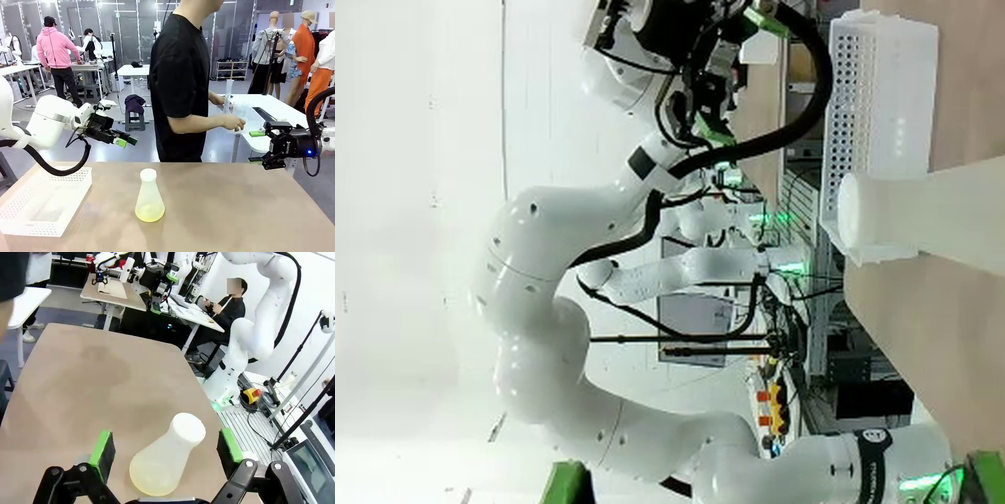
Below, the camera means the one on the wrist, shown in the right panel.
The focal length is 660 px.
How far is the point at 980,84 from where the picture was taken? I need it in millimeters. The point at 980,84 sits about 562 millimeters away.
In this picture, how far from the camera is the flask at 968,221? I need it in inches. Approximately 21.9 inches.
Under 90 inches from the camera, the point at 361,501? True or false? False
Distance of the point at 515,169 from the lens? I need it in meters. I'd estimate 4.459 meters.
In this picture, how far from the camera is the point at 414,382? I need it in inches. It's roughly 184.8 inches from the lens.
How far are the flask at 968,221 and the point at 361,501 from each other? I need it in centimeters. They're about 388.8 centimeters apart.
